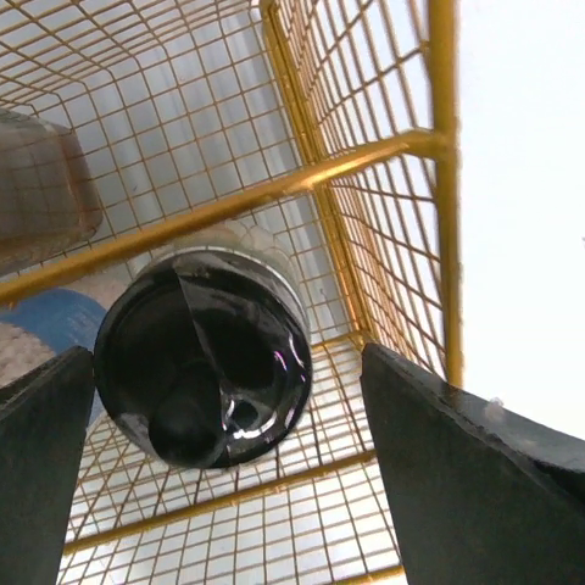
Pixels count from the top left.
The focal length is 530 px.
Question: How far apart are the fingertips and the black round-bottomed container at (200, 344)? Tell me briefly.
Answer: Roughly 0.022 metres.

